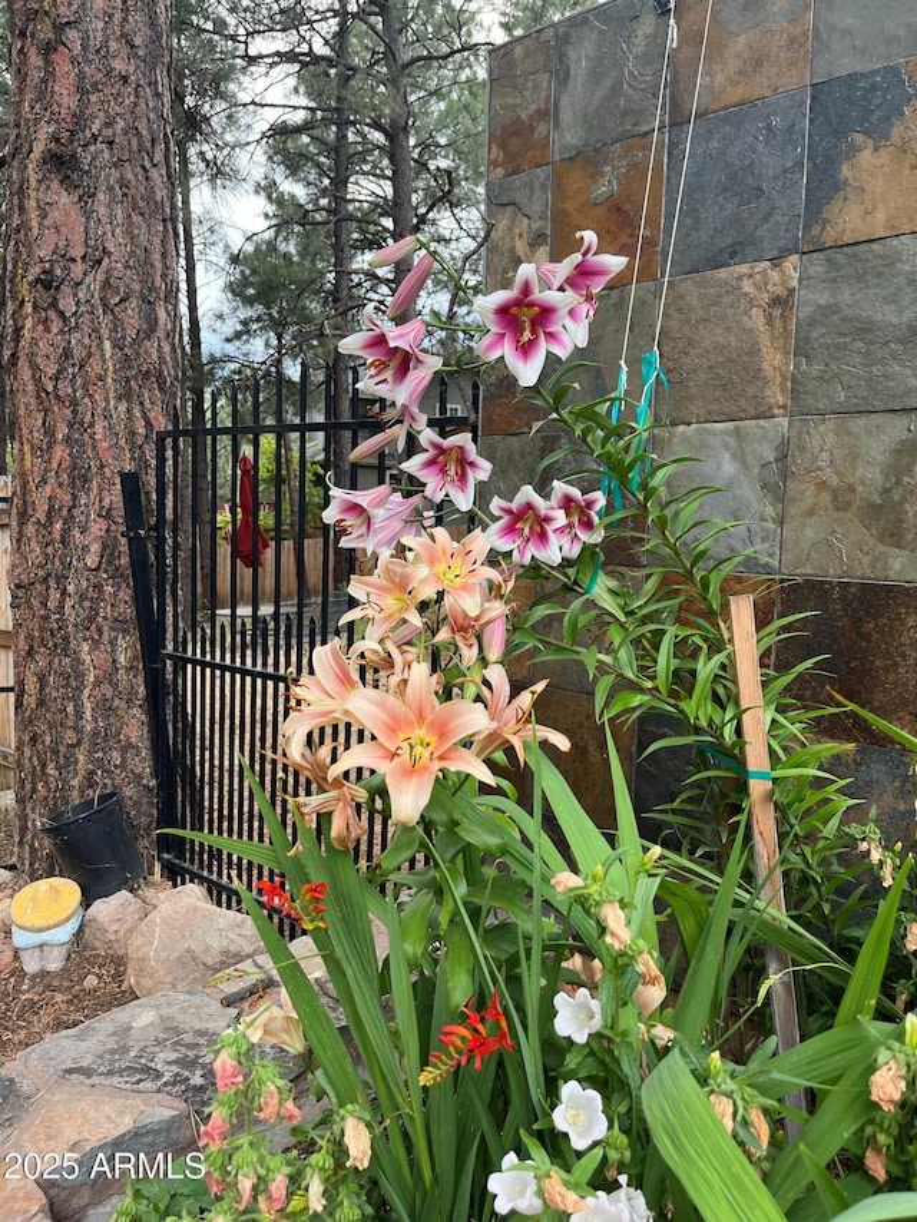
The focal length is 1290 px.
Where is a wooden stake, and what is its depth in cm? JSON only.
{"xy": [764, 818], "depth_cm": 198.3}
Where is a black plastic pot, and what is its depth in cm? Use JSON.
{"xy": [96, 845], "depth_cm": 363.3}
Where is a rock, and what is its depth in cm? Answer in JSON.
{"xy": [138, 1049], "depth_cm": 263.5}
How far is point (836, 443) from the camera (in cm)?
230.8
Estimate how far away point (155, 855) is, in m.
3.901
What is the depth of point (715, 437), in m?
2.441
